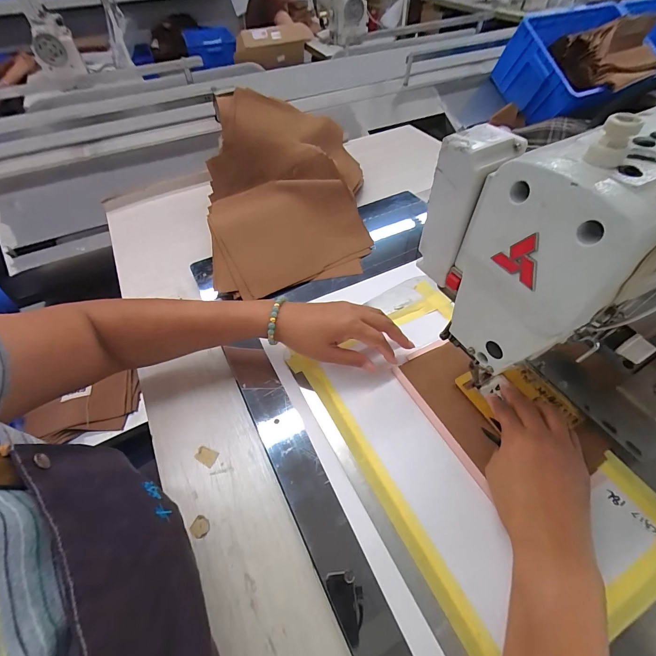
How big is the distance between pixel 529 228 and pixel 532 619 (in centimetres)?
26.1

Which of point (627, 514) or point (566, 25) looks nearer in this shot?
point (627, 514)

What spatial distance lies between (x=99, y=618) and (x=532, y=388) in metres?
0.422

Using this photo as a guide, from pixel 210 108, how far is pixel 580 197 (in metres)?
1.140

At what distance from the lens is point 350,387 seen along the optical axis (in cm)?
39.5

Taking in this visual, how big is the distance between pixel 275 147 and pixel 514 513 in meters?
0.602

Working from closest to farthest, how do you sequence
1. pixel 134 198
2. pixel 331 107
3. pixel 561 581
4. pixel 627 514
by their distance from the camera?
pixel 561 581
pixel 627 514
pixel 134 198
pixel 331 107

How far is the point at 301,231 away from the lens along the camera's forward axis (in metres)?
0.527

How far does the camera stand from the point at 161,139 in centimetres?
97.7

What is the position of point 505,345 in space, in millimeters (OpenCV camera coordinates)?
(152, 15, 281)

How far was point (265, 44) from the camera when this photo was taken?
1696mm

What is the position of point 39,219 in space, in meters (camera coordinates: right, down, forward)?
(-0.800, -0.299, 0.900)

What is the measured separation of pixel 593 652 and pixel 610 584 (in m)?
0.101

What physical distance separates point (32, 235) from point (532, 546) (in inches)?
48.39

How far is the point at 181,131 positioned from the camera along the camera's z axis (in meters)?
0.981

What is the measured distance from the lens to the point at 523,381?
386 mm

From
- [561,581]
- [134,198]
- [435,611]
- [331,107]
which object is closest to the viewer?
[561,581]

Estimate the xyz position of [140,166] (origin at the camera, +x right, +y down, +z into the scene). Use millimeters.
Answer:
(-565, -485, 982)

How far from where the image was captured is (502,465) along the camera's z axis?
0.965ft

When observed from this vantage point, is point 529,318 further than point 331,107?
No

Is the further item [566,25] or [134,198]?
[566,25]

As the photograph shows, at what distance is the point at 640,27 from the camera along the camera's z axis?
3.993ft

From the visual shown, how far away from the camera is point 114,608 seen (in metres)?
0.172
